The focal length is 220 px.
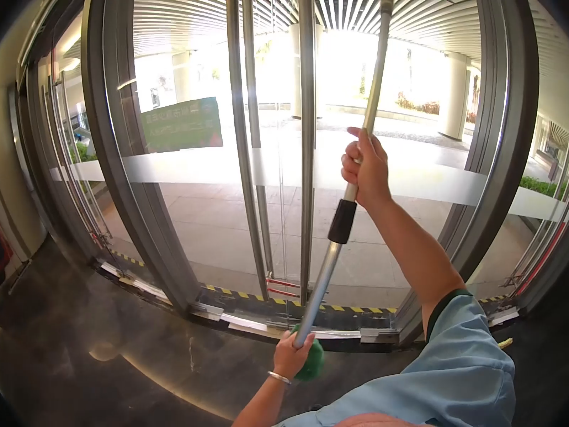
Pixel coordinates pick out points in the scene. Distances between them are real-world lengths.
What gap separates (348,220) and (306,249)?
0.500 metres

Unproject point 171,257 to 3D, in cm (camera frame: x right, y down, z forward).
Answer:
(-78.2, 29.9, 134.5)

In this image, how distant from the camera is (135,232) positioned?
104.2 cm

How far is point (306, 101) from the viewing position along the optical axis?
54.6 centimetres

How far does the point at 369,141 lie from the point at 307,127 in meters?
0.305

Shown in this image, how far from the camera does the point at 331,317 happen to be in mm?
1533

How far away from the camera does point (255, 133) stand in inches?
29.42

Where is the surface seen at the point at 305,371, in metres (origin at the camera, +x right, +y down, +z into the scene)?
(0.053, 0.406, 0.452)

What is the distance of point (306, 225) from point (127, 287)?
219.6 cm

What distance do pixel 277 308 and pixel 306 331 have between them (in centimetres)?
134.9

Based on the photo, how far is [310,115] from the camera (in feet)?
1.854

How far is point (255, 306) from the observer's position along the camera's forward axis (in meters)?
1.650

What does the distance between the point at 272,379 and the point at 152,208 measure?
45.00 inches

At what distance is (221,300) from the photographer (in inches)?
67.31

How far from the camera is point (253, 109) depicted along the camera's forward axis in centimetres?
69.9

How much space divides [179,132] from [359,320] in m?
1.710

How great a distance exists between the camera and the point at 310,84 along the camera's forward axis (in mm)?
515

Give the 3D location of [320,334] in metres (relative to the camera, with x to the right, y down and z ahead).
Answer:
(0.261, 0.879, 1.404)
